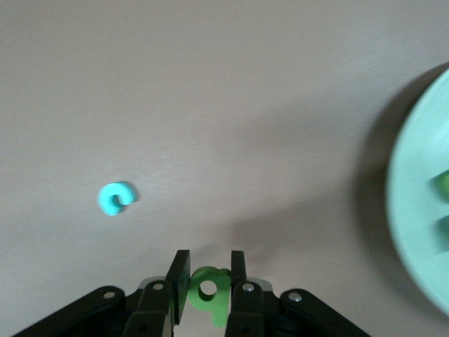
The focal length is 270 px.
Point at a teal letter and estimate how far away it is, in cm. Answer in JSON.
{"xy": [114, 199], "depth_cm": 20.6}
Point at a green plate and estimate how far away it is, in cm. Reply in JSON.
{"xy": [414, 211], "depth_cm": 18.3}
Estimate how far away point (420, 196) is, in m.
0.18
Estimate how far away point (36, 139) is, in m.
0.21
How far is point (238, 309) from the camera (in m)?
0.10
